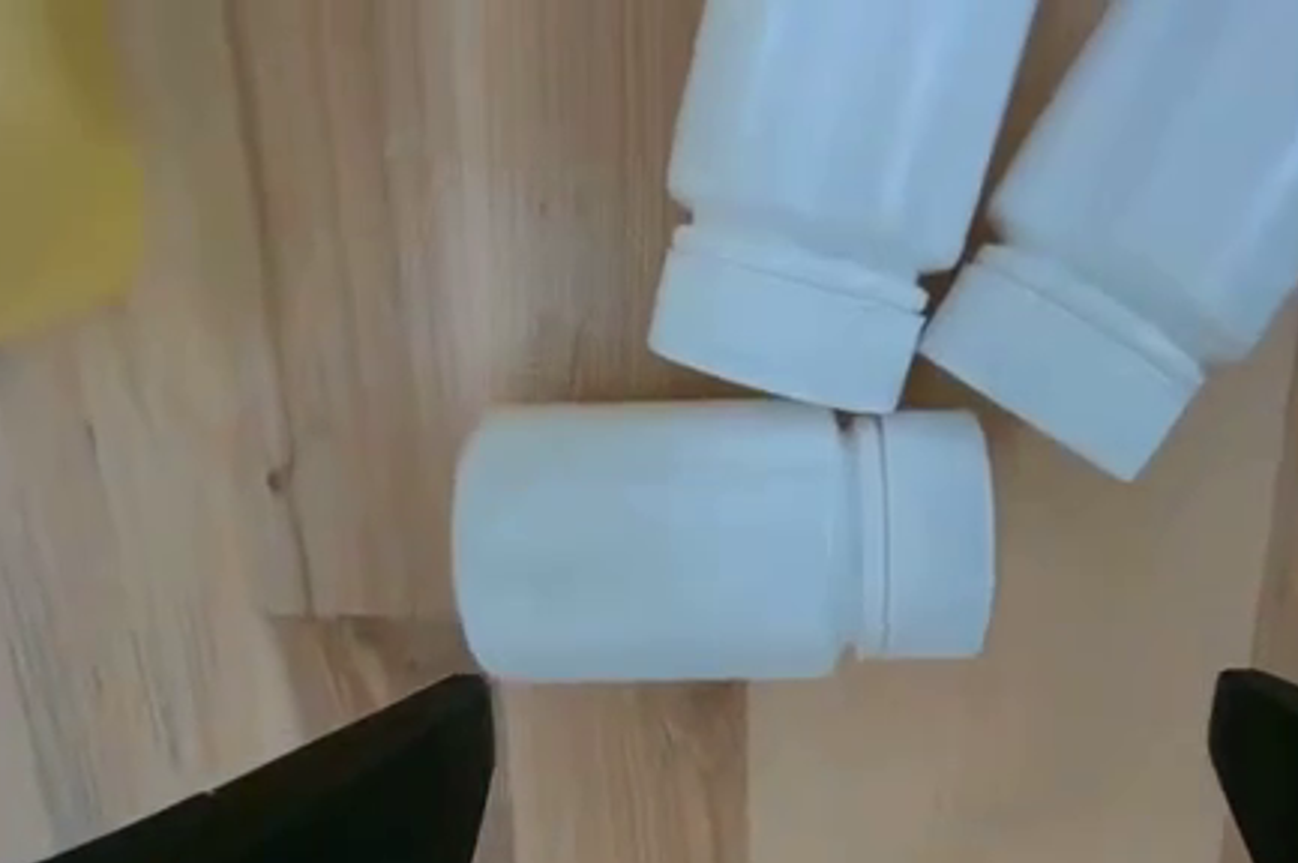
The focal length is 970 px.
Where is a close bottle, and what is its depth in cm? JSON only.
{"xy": [843, 103], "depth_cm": 11.1}
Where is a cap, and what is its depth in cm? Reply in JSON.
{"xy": [1071, 361], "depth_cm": 12.2}
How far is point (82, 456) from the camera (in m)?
0.161
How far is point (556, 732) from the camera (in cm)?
17.5
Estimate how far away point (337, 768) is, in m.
0.080
